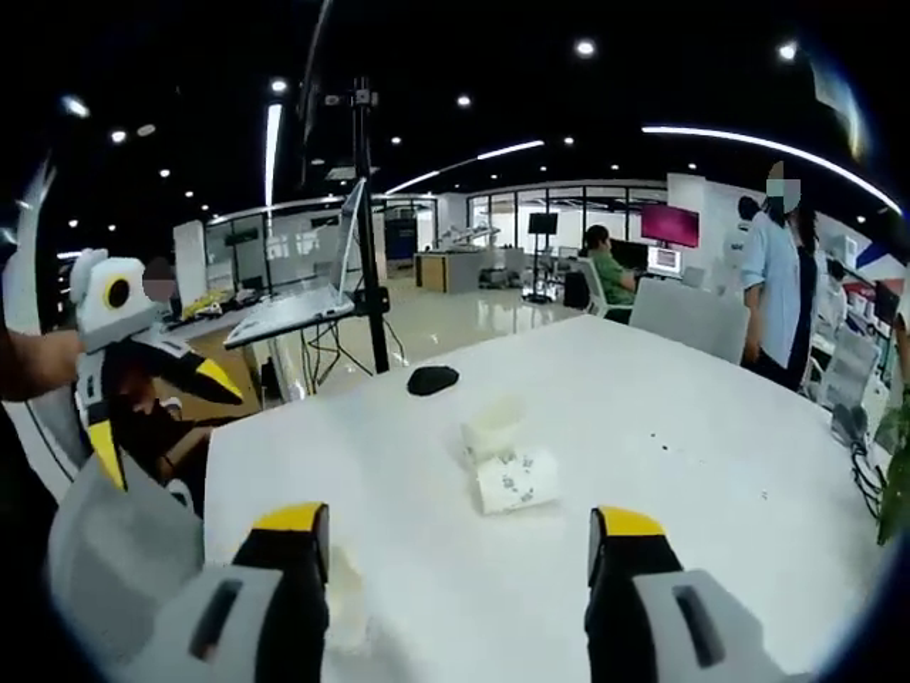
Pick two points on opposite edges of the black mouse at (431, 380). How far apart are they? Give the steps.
Real span ~ 9.1 cm
Edge pixels: (408, 380), (457, 380)
Apparent span = 457 - 408 = 49 px
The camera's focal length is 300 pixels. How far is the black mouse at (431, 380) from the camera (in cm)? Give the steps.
Depth = focal length * real span / apparent span = 300 * 9.1 / 49 = 55.7 cm
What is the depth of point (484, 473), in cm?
28.6
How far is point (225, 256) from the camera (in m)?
4.544
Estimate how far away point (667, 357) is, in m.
0.671
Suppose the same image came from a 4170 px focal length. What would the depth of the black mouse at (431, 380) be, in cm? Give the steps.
Depth = focal length * real span / apparent span = 4170 * 9.1 / 49 = 774.4 cm
